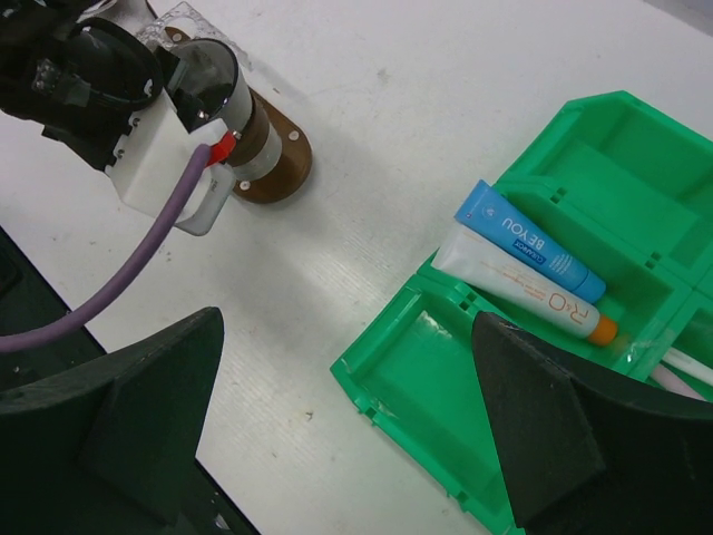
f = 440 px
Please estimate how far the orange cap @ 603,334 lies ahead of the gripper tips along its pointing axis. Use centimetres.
Approximately 11.7 centimetres
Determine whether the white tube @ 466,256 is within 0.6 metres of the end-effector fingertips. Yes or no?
Yes
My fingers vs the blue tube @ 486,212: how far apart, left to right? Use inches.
4.8 inches right
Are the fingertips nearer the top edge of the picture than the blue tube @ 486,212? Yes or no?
No
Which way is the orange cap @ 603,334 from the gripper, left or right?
Right
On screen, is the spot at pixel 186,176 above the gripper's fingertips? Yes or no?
Yes
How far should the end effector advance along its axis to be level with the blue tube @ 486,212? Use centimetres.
Approximately 21.2 centimetres
